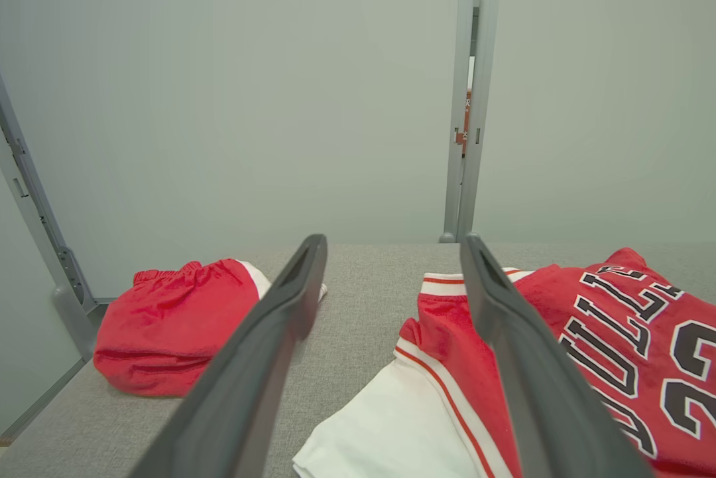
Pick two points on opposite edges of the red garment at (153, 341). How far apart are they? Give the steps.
Real span ≈ 15.7 cm
Endpoints: (117, 388), (216, 262)
Apparent span = √((216 − 117)² + (388 − 262)²) = 160 px
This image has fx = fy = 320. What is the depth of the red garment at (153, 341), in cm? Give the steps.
Depth = focal length × real span / apparent span = 320 × 15.7 / 160 = 31.4 cm
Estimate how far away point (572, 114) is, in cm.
70.8
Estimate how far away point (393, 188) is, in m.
0.772
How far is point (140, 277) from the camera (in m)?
0.376
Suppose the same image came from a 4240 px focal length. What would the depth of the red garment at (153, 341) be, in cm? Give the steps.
Depth = focal length × real span / apparent span = 4240 × 15.7 / 160 = 416.1 cm
